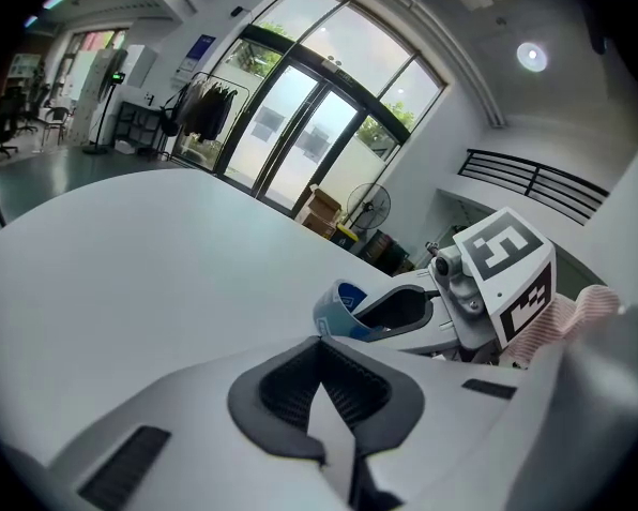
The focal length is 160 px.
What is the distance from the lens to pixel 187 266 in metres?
0.15

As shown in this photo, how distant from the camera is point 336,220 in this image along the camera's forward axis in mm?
2825

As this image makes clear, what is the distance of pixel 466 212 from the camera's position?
10.296 ft

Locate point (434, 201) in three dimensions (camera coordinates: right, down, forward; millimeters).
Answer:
(2459, -1158, 2971)

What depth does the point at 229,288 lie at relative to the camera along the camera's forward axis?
0.17 meters

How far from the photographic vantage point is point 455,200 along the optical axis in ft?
9.90

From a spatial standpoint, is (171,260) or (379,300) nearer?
(171,260)

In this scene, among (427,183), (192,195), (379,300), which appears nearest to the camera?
(379,300)

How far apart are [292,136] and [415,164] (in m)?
2.25

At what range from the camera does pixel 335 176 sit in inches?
108.99

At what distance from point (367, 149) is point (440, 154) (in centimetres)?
151.3

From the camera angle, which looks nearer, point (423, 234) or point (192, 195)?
point (192, 195)

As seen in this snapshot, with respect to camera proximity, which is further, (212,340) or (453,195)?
(453,195)

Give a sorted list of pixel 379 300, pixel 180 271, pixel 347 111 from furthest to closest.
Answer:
1. pixel 347 111
2. pixel 379 300
3. pixel 180 271

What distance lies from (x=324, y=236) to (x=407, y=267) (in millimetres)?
2353

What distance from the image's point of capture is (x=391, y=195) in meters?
2.79

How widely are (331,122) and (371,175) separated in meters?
1.20

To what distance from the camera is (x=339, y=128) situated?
92.49 inches

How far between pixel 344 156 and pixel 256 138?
152.1 cm

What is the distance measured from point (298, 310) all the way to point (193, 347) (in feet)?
0.42

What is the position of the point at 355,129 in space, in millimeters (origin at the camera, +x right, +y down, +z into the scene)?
(632, -2178, 2359)

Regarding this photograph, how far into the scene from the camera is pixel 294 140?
2363 millimetres

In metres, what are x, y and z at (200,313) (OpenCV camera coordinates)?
(-0.109, 0.053, 0.125)
